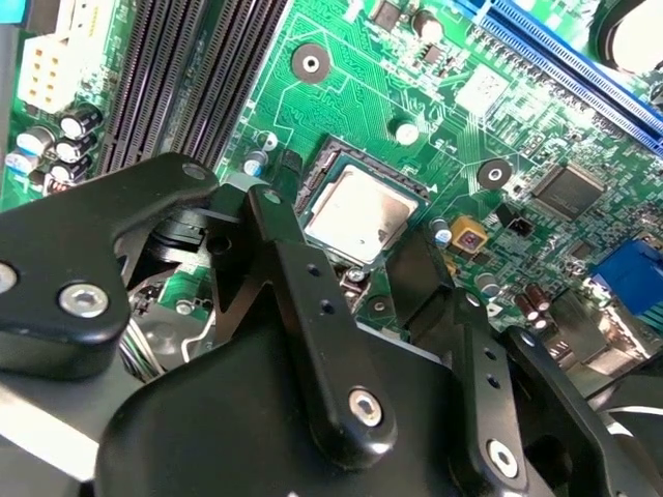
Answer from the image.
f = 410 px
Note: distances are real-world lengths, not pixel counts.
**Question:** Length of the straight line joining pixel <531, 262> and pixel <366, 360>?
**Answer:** 4.9 in

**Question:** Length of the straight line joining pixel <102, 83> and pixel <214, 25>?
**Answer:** 1.7 in

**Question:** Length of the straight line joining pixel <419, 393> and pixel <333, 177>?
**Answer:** 3.3 in

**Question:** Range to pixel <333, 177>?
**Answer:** 5.7 in

